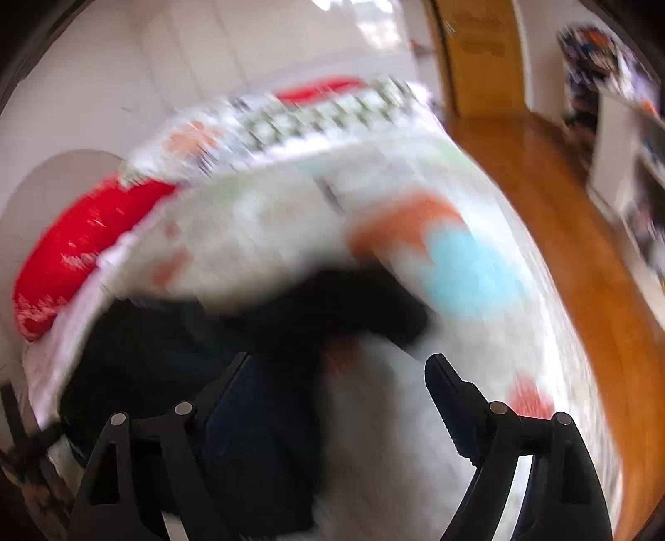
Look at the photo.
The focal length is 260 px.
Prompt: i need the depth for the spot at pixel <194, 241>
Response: That's 37.5cm.

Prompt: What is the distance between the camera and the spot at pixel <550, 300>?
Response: Roughly 17.1cm.

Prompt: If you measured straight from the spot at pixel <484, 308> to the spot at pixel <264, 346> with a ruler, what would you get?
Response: Straight line: 17.0cm.

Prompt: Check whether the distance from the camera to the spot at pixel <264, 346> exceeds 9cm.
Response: yes

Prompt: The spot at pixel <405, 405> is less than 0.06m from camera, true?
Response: no

